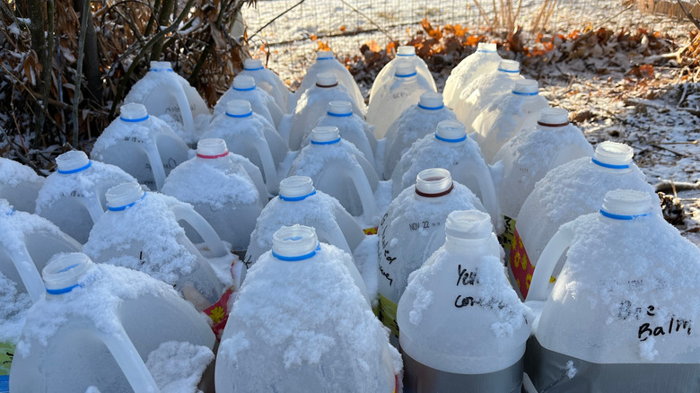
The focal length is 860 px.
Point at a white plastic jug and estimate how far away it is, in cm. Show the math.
Location: (415, 232)
Endpoints: (379, 317), (447, 171)
Size in pixels = √((447 - 379)² + (317 - 171)²) = 161 px
Real size ≈ 15.5 cm
Distance = focal length · real size / size in pixels = 860 · 15.5 / 161 = 82.8 cm
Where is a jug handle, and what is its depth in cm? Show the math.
Location: (548, 264)
Endpoints: (529, 301), (566, 228)
Size in pixels = √((566 - 529)² + (301 - 228)²) = 82 px
Real size ≈ 7.4 cm
Distance = focal length · real size / size in pixels = 860 · 7.4 / 82 = 77.6 cm
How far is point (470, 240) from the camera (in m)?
0.704
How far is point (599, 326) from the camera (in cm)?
69.9
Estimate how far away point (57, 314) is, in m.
0.662
